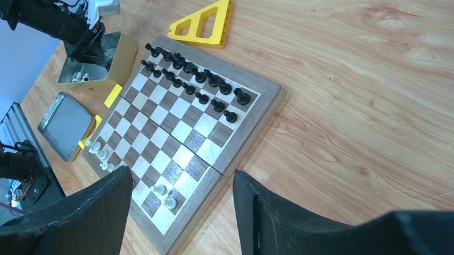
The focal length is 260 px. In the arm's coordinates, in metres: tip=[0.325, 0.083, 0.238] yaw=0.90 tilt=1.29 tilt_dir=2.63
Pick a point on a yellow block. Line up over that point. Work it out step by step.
Yellow block: at (206, 42)
Going straight down, the gripper lands at: (273, 212)
Gap right in the picture ≈ -0.078 m
Gap up in the picture ≈ 0.288 m
Picture right, in the arm's axes = (cos(yaw), sin(yaw)) = (cos(0.90), sin(0.90)) = (0.622, 0.783)
Picture up, in the arm's axes = (-sin(yaw), cos(yaw)) = (-0.783, 0.622)
Move = gap right * picture right + gap up * picture up = -0.078 * (0.622, 0.783) + 0.288 * (-0.783, 0.622) = (-0.274, 0.118) m
Target = tip + move = (0.325, 0.083) + (-0.274, 0.118) = (0.051, 0.201) m
Length of the move = sqrt((-0.274)^2 + 0.118^2) = 0.298 m
Lined up before moving (within 0.02 m)? 0.298 >= 0.02, so no
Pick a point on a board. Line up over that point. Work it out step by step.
Board: at (163, 134)
Going straight down, the gripper lands at: (273, 212)
Gap right in the picture ≈ -0.159 m
Gap up in the picture ≈ 0.132 m
Picture right, in the arm's axes = (cos(yaw), sin(yaw)) = (cos(0.90), sin(0.90)) = (0.622, 0.783)
Picture up, in the arm's axes = (-sin(yaw), cos(yaw)) = (-0.783, 0.622)
Move = gap right * picture right + gap up * picture up = -0.159 * (0.622, 0.783) + 0.132 * (-0.783, 0.622) = (-0.202, -0.042) m
Target = tip + move = (0.325, 0.083) + (-0.202, -0.042) = (0.123, 0.041) m
Length of the move = sqrt((-0.202)^2 + (-0.042)^2) = 0.206 m
Lined up before moving (within 0.02 m)? 0.206 >= 0.02, so no
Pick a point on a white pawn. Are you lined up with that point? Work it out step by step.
White pawn: at (159, 189)
Going straight down, the gripper lands at: (273, 212)
Gap right in the picture ≈ -0.163 m
Gap up in the picture ≈ 0.041 m
Picture right, in the arm's axes = (cos(yaw), sin(yaw)) = (cos(0.90), sin(0.90)) = (0.622, 0.783)
Picture up, in the arm's axes = (-sin(yaw), cos(yaw)) = (-0.783, 0.622)
Move = gap right * picture right + gap up * picture up = -0.163 * (0.622, 0.783) + 0.041 * (-0.783, 0.622) = (-0.133, -0.102) m
Target = tip + move = (0.325, 0.083) + (-0.133, -0.102) = (0.192, -0.019) m
Length of the move = sqrt((-0.133)^2 + (-0.102)^2) = 0.168 m
Lined up (within 0.02 m)? 0.168 >= 0.02, so no
